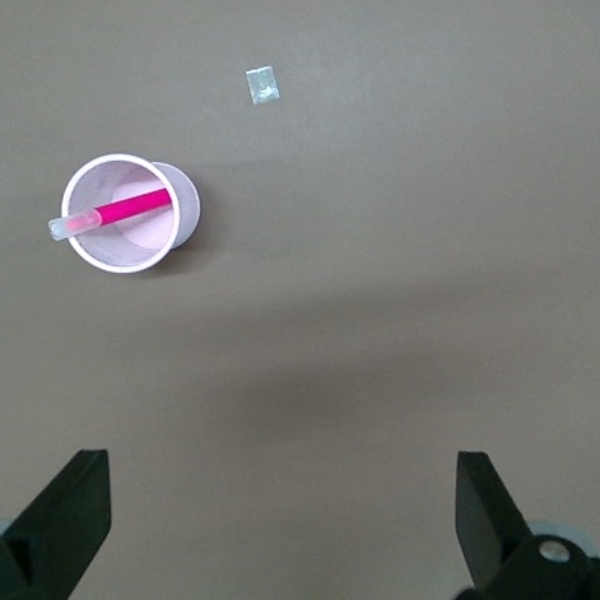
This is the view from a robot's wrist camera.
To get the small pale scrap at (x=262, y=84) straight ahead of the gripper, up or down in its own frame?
up
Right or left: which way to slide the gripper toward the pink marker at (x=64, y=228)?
left
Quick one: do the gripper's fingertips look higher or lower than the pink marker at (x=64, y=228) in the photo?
Lower.
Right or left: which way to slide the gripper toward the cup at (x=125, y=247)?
left
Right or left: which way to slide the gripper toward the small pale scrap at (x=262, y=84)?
left
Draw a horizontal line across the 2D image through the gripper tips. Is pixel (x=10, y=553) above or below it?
Below.
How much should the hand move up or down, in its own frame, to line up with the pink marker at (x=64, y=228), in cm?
4.9 up
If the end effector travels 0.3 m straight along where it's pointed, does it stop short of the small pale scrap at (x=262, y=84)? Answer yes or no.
Yes.
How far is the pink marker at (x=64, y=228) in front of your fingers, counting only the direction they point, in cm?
27.4
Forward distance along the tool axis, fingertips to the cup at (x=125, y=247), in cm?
35.0
